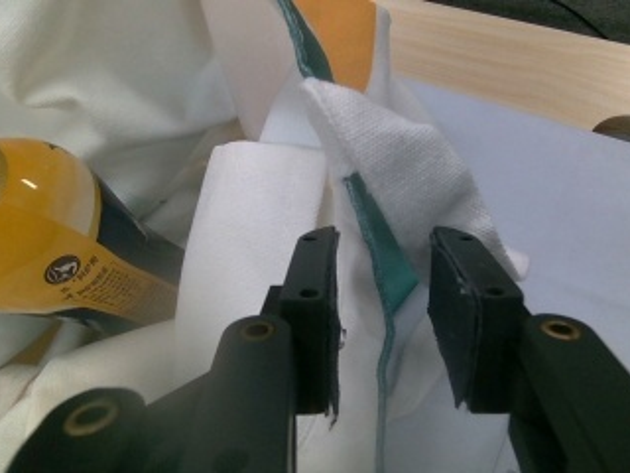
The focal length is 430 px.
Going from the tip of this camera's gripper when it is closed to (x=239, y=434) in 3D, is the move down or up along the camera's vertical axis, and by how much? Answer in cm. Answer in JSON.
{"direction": "down", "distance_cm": 1.7}

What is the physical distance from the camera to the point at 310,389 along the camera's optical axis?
0.260 feet

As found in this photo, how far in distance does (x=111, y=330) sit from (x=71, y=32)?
130mm

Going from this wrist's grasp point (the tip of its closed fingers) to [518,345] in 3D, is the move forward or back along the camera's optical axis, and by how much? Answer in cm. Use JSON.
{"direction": "back", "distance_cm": 4.1}

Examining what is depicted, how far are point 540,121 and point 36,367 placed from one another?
31.2cm

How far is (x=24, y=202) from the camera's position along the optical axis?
13.7 cm

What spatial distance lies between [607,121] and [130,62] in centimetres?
28.6

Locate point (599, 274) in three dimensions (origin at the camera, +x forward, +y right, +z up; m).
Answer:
(0.212, 0.149, -0.020)

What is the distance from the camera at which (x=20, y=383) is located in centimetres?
20.8

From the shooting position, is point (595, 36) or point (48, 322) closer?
point (48, 322)

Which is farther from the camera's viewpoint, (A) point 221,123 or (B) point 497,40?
(B) point 497,40

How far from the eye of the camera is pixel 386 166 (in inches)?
3.70

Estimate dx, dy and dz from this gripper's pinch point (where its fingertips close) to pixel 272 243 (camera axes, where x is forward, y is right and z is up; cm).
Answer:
(4.2, -3.2, 0.4)

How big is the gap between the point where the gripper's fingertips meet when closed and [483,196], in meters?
0.161

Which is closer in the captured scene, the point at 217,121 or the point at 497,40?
the point at 217,121

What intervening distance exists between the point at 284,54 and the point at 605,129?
8.88 inches

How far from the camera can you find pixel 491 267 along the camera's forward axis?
3.24 inches

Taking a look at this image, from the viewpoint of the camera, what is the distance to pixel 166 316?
0.683 feet

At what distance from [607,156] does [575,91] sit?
7.1 centimetres

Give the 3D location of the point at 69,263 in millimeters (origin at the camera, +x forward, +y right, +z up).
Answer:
(148, -81, -9)

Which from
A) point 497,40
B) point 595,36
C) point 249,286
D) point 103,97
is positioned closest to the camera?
point 249,286

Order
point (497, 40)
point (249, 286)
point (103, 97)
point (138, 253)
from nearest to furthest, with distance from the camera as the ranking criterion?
point (249, 286) < point (138, 253) < point (103, 97) < point (497, 40)

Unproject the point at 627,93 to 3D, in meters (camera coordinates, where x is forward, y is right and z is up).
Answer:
(0.274, 0.213, 0.098)

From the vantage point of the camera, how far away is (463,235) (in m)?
0.099

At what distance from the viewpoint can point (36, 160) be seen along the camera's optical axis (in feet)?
0.475

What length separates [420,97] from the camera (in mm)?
290

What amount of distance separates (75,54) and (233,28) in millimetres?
75
